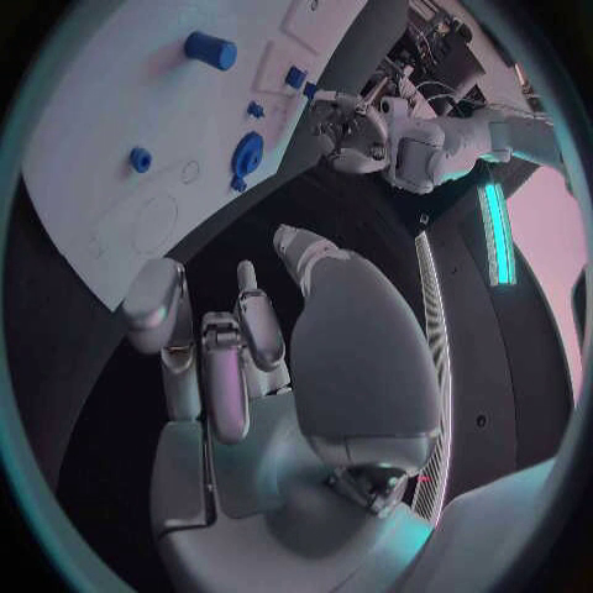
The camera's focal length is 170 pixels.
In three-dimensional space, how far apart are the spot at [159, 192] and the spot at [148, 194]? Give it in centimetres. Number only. 1.4
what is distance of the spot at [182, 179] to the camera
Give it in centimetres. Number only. 14.6
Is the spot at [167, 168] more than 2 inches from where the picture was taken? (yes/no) Yes
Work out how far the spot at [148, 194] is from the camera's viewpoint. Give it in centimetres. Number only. 11.5
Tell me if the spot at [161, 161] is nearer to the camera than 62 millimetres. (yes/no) No
